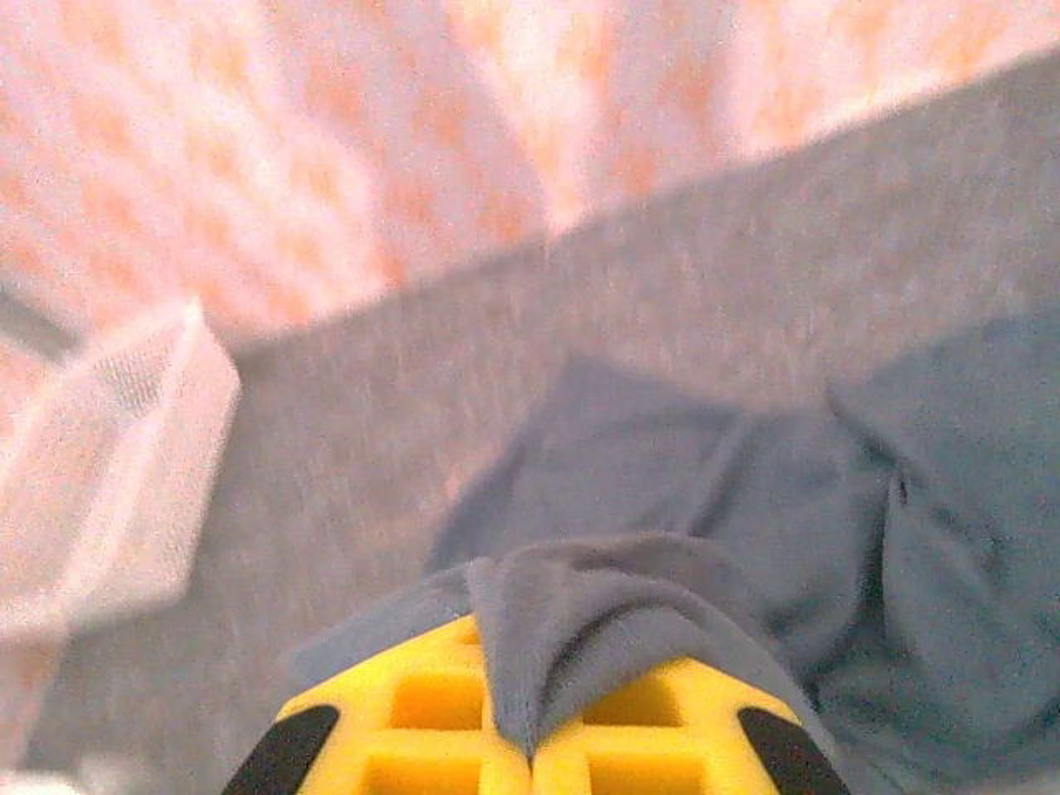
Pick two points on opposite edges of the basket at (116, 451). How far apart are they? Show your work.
Actual size ~ 34.0 cm
Opposite edges: (65, 633), (149, 314)
Apparent size = sqrt((149 - 65)**2 + (633 - 314)**2) = 330 px
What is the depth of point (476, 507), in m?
0.516
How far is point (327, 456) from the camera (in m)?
0.628
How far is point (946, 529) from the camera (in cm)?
33.2
